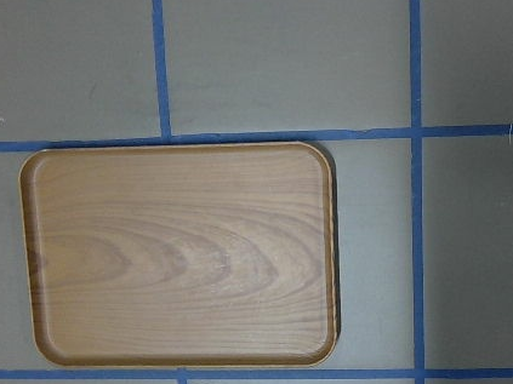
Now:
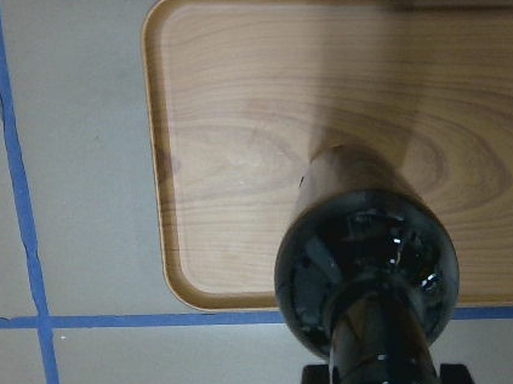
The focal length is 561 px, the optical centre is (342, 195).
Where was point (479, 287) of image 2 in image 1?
[263, 354]
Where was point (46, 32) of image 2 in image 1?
out of view
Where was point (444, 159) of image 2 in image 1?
[227, 257]
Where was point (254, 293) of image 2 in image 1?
[98, 355]
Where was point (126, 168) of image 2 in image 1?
[12, 264]
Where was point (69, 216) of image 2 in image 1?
out of view
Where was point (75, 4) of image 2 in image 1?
out of view
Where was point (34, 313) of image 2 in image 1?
out of view
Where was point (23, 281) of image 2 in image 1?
out of view
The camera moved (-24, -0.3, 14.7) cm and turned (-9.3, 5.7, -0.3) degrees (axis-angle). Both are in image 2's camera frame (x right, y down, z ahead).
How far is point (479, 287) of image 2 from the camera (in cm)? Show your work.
Same point in image 1: (263, 354)
Lens distortion: small
With the camera's turn undone = (263, 354) rotated by (9.3, -5.7, 0.3) degrees = (208, 261)
Disparity in x = 208 - 479 = -271 px
Pixels from centre = 208 - 342 = -134 px
Depth = (focal length × move right - pixels from centre × move ahead) / disparity = (561 × (-24) - (-134) × 14.7) / (-271) = (-13464 - (-1969.8)) / (-271) = -11494.2 / (-271) = 42.4 cm
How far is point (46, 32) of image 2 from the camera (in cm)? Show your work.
Same point in image 1: out of view, so can't triangulate
Estimated depth ≈ 36.3 cm
